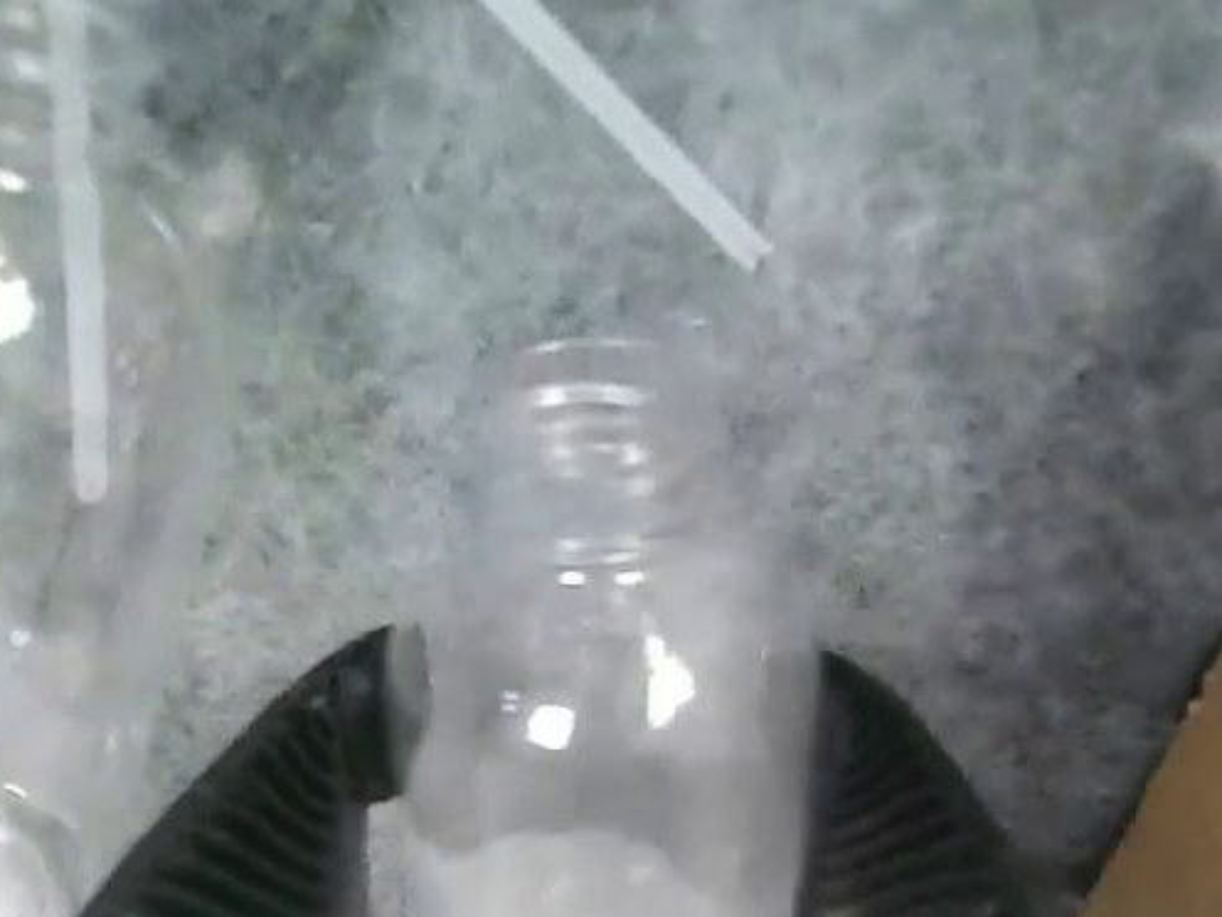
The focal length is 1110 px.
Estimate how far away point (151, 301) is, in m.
0.116
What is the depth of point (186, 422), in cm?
12.2
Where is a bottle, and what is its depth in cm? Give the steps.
Pixel: (668, 679)
Edge pixels: (428, 704), (806, 730)
Span in pixels = sqrt((806 - 428)^2 + (730 - 704)^2) = 379 px
Physical span: about 4.0 cm
Distance = focal length * physical span / span in pixels = 1110 * 4.0 / 379 = 11.7 cm
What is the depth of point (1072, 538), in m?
0.123
